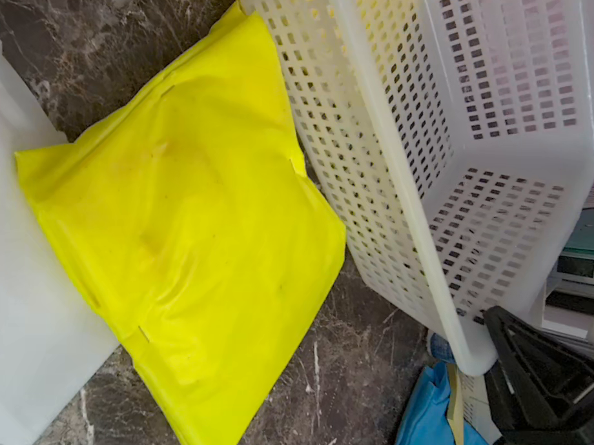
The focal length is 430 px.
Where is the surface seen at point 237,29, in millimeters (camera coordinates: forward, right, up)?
(265, -38, 110)

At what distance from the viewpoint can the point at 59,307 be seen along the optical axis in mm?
220

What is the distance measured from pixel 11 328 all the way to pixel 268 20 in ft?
0.75

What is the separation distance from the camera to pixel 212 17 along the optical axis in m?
0.29

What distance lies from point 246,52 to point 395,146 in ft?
0.34

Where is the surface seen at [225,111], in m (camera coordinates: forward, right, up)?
(0.253, -0.044, 0.061)

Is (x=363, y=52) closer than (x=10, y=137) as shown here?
No

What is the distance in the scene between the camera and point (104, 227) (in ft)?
0.66

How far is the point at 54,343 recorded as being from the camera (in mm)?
220

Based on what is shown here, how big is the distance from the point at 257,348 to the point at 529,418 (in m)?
0.20

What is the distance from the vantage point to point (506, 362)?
37.8cm

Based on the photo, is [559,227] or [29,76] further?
[559,227]

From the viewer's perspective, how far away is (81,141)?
199 mm

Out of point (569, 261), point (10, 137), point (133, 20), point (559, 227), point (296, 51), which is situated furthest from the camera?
point (569, 261)

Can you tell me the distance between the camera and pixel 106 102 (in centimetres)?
23.2

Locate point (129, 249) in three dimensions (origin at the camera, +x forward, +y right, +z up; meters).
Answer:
(0.209, -0.086, -0.013)

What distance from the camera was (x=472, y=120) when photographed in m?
0.52

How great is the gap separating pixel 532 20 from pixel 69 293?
1.417 ft

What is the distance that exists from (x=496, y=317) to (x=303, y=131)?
207 millimetres

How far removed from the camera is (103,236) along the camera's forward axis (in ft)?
0.66

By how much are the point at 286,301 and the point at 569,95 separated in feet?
1.08

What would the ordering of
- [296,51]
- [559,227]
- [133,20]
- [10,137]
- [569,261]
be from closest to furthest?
[10,137] → [133,20] → [296,51] → [559,227] → [569,261]

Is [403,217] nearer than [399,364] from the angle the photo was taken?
Yes
